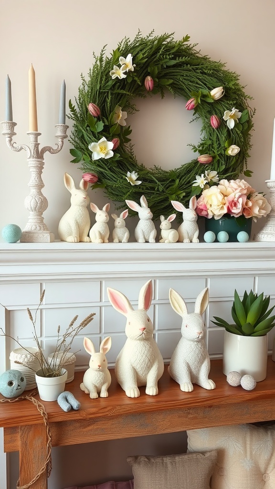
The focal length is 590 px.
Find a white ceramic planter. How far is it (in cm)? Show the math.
Location: (246, 355)
Opposite edges: (223, 342), (266, 367)
Apparent size = √((266 − 223)² + (367 − 342)²) = 50 px
Physical size ≈ 13.6 cm
Depth = focal length × physical size / apparent size = 590 × 13.6 / 50 = 160.5 cm
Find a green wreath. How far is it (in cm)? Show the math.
Location: (142, 81)
Opposite edges: (72, 127), (253, 111)
Apparent size = √((253 − 72)² + (127 − 111)²) = 182 px
Physical size ≈ 52.7 cm
Depth = focal length × physical size / apparent size = 590 × 52.7 / 182 = 170.8 cm
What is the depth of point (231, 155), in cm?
173.7
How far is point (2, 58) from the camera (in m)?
1.63
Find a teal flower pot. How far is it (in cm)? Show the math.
Location: (229, 226)
Opposite edges: (205, 225), (251, 226)
Apparent size = √((251 − 205)² + (226 − 225)²) = 46 px
Physical size ≈ 13.6 cm
Depth = focal length × physical size / apparent size = 590 × 13.6 / 46 = 174.4 cm
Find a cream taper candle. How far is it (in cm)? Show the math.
Location: (32, 101)
Opposite edges: (32, 64), (33, 131)
Apparent size = √((33 − 32)² + (131 − 64)²) = 67 px
Physical size ≈ 18.1 cm
Depth = focal length × physical size / apparent size = 590 × 18.1 / 67 = 159.4 cm
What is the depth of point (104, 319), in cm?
169.8
